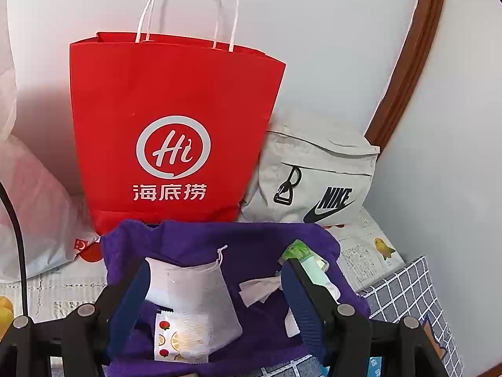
> Would the white logo make it through a 12cm-wide passage? (yes/no)
Yes.
